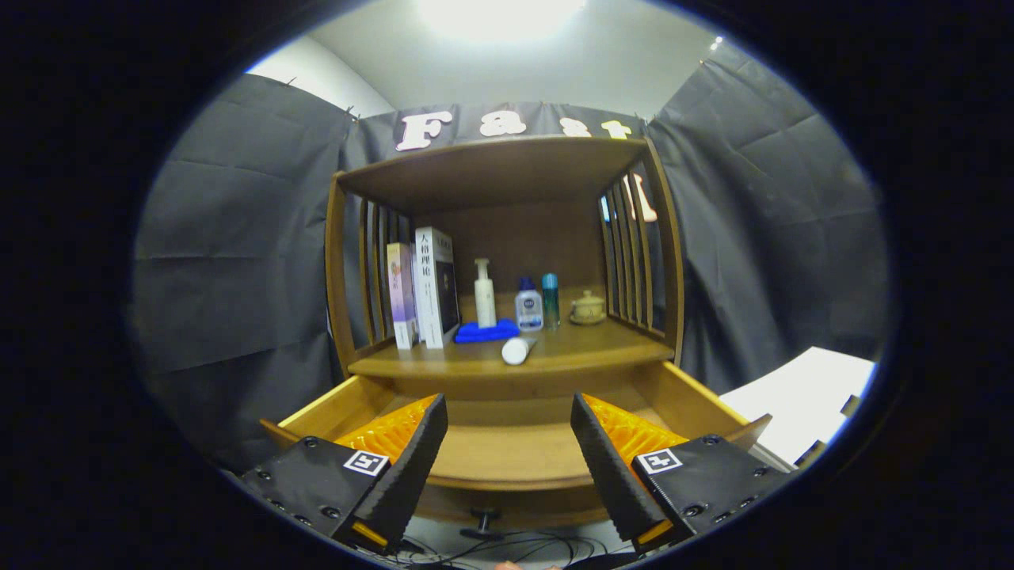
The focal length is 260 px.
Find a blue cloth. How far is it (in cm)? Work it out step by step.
Location: (505, 331)
Edge pixels: (456, 334), (517, 328)
Size in the image = sqrt((517 - 456)**2 + (334 - 328)**2) = 61 px
Actual size ~ 12.9 cm
Distance = focal length * actual size / size in the image = 260 * 12.9 / 61 = 55.0 cm
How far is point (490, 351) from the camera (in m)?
0.453
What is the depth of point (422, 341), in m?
0.538
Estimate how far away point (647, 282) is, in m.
0.426
